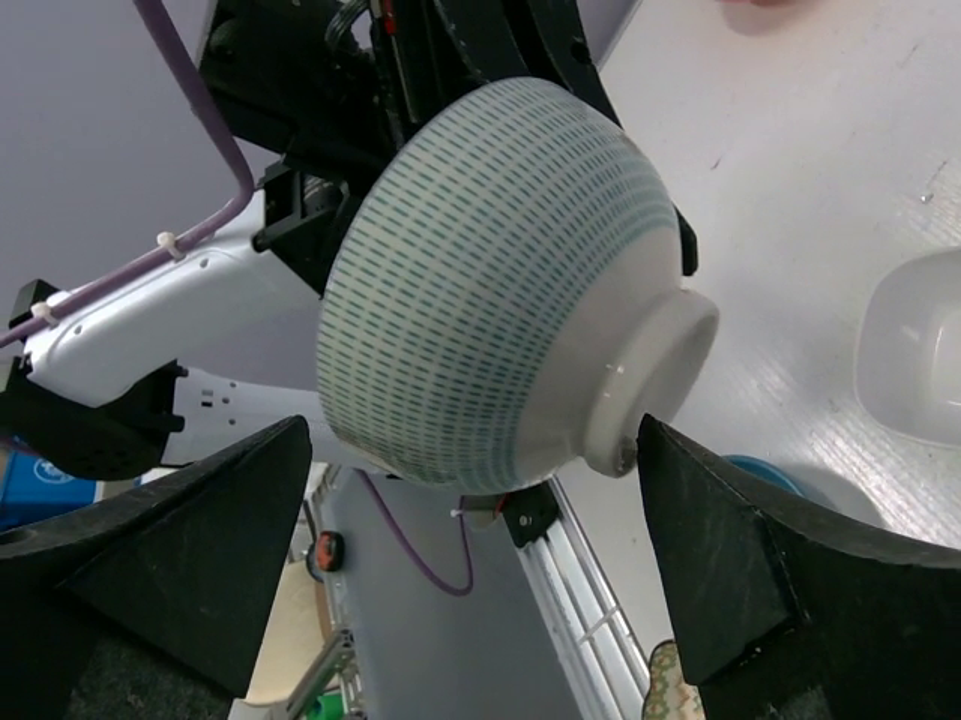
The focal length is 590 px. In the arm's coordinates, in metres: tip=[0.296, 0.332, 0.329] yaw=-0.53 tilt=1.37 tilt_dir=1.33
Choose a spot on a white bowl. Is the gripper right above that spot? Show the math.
White bowl: at (909, 344)
Going straight down, the gripper lands at: (956, 504)
Gap right in the image ≈ 0.000 m
Gap up in the image ≈ 0.091 m
Image right, in the arm's axes = (cos(yaw), sin(yaw)) = (cos(-0.53), sin(-0.53)) = (0.863, -0.506)
Image up, in the arm's axes = (-sin(yaw), cos(yaw)) = (0.506, 0.863)
Move = gap right × image right + gap up × image up = 0.000 × (0.863, -0.506) + 0.091 × (0.506, 0.863) = (0.046, 0.079) m
New position = tip + move = (0.296, 0.332) + (0.046, 0.079) = (0.342, 0.411) m
Distance to move = √(0.046² + 0.079²) = 0.091 m
Lined up (within 0.02 m)? 0.091 ≥ 0.02, so no
